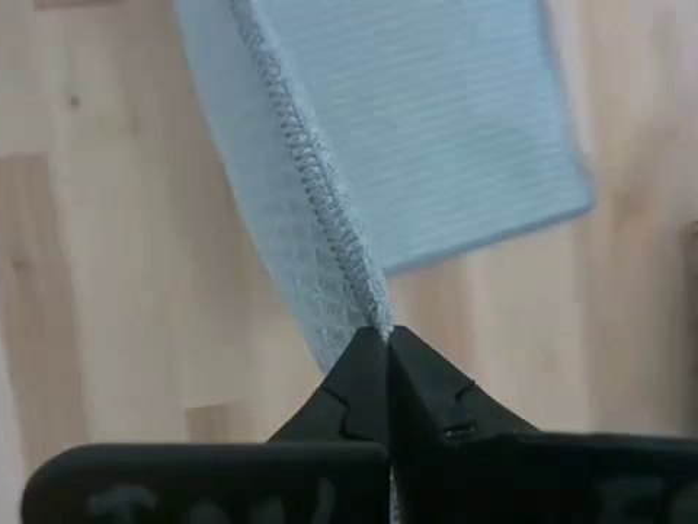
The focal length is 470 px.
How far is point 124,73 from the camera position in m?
0.250

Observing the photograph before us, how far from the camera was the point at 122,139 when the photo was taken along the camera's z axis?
251 mm

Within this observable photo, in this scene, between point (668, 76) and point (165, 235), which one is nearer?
point (165, 235)

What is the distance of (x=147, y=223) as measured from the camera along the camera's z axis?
254mm

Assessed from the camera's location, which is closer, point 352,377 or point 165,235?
point 352,377

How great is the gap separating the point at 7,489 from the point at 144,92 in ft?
0.752

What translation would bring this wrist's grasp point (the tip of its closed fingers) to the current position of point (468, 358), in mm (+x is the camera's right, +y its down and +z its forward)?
(65, 38, 171)

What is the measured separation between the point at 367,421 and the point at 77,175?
0.808ft

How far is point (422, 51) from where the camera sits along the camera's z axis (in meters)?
0.273

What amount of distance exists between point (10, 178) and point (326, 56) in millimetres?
184

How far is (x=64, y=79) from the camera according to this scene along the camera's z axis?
9.68 inches

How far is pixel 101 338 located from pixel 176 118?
0.418ft

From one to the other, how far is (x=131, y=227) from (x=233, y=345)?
0.280 feet

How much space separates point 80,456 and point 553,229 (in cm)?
29.1

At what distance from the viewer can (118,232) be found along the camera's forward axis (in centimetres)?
25.1

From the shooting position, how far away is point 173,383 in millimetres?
257

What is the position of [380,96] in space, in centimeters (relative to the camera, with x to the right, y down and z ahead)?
(1.8, -9.4, 27.0)

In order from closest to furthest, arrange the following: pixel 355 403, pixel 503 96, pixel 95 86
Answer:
pixel 355 403 → pixel 95 86 → pixel 503 96

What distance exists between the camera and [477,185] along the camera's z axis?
0.279m

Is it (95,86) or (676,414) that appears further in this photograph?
(676,414)

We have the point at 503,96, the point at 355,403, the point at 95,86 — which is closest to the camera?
the point at 355,403

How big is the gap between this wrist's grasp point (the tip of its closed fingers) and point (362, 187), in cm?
17.2

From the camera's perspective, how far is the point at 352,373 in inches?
3.14

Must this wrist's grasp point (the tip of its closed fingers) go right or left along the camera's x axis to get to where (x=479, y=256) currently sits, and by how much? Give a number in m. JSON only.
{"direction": "right", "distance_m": 0.070}

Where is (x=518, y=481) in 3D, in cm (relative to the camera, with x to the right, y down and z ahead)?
(1.5, 1.9, 4.2)

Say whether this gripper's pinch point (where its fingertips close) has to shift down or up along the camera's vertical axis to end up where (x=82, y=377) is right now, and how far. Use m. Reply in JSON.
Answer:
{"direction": "down", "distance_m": 0.044}

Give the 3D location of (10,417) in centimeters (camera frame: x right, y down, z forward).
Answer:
(-18.4, 8.4, 24.5)
